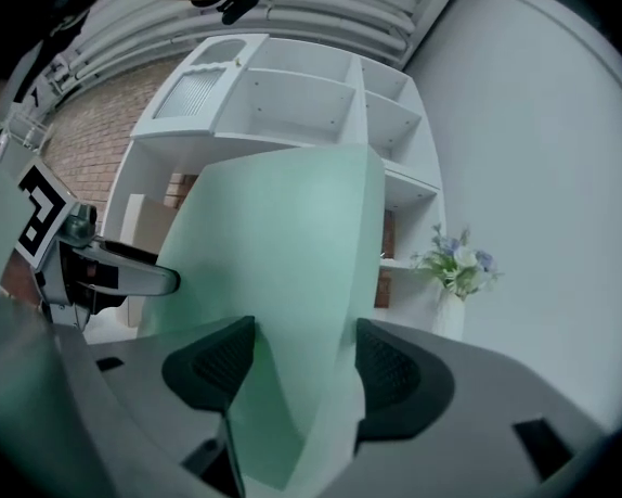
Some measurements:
When you look at this picture and think about how far things are from the camera, which would you say is nearer, the surface at (416, 156) or the surface at (409, 173)?

The surface at (409, 173).

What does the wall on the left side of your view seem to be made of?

Brick

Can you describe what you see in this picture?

Gripper jaws are around a pale green object in front of a white shelving unit, with a vase of flowers to the right and another gripper with a black-and-white marker on the left.

I want to know how far the spot at pixel (276, 243) is from the camera.

105 mm.

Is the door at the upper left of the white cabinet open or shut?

Shut

